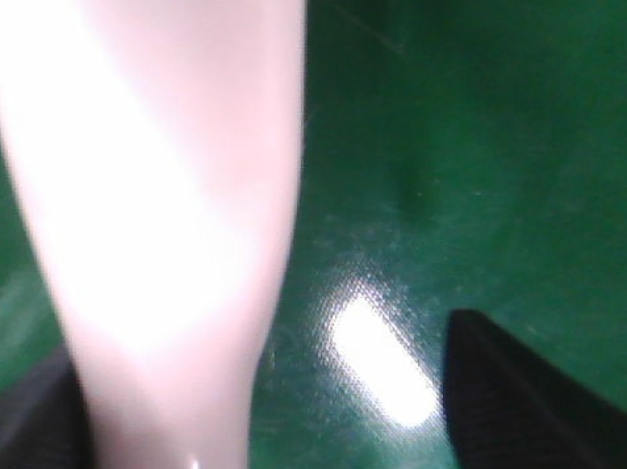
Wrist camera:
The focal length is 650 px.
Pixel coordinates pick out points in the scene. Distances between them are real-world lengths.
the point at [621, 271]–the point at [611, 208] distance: 18 mm
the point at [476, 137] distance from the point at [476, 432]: 66 mm
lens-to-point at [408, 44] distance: 134 mm
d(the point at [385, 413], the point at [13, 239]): 108 mm
